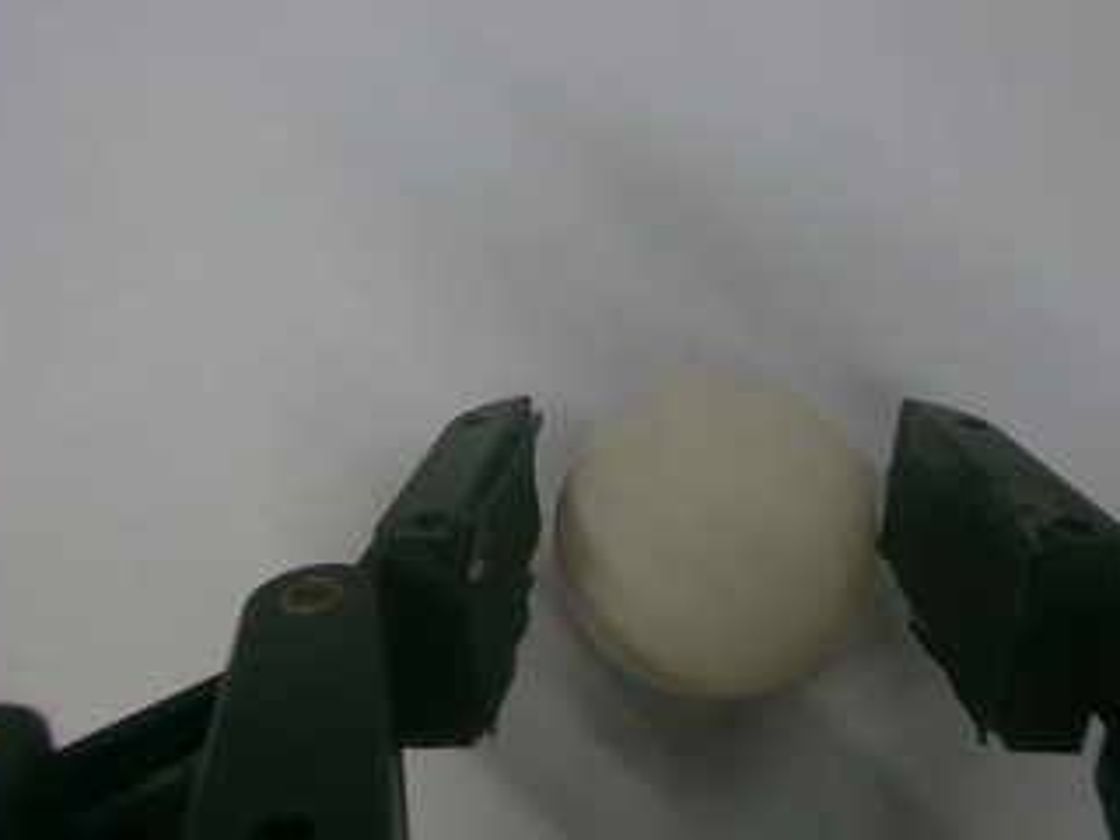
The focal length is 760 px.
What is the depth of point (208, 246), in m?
0.130
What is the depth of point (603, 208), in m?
0.134
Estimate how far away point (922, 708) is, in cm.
11.0
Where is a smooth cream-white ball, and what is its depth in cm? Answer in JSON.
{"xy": [715, 498], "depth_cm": 7.7}
